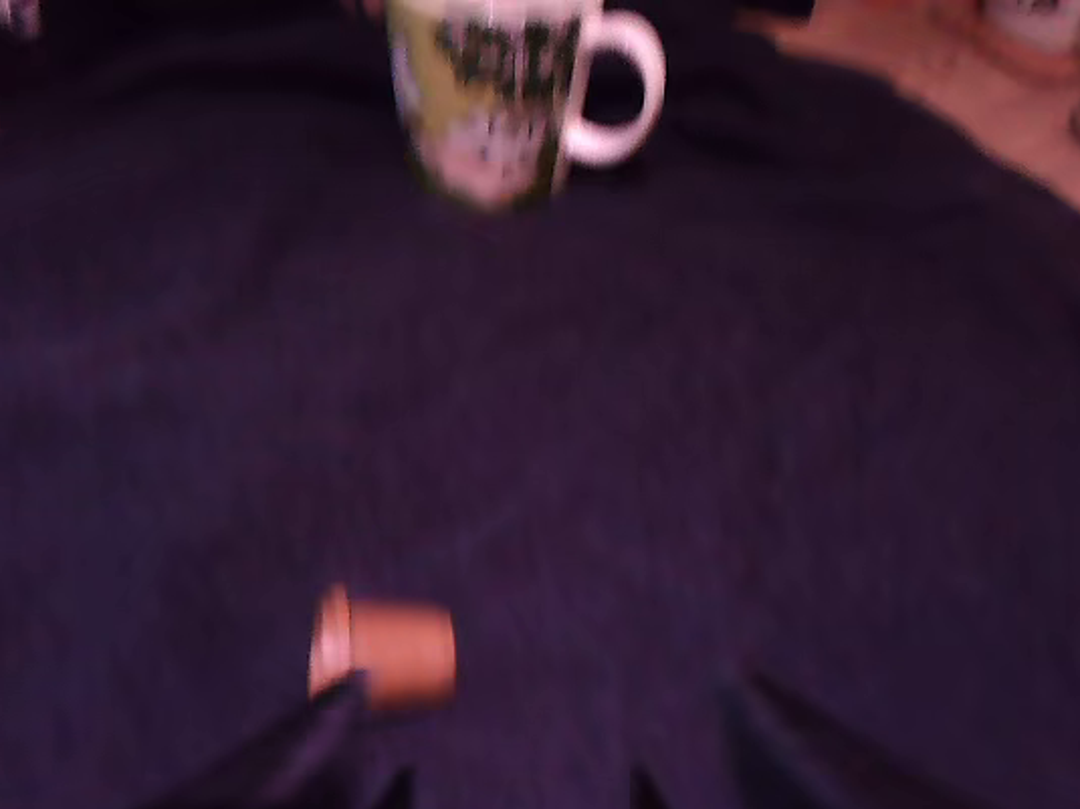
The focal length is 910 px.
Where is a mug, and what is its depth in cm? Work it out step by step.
Pixel: (489, 71)
Opposite edges: (398, 105), (661, 105)
Span in the image = 661 − 398 = 263 px
True span ≈ 9.9 cm
Depth = focal length × true span / span in the image = 910 × 9.9 / 263 = 34.3 cm
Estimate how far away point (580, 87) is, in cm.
34.7
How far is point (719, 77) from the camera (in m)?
0.391
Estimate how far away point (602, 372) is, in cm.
30.7
